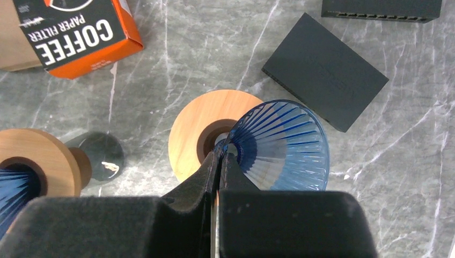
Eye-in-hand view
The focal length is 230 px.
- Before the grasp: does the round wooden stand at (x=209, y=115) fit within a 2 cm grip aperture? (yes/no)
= no
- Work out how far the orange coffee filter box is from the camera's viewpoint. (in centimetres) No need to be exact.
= 32
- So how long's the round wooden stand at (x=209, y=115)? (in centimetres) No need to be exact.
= 10
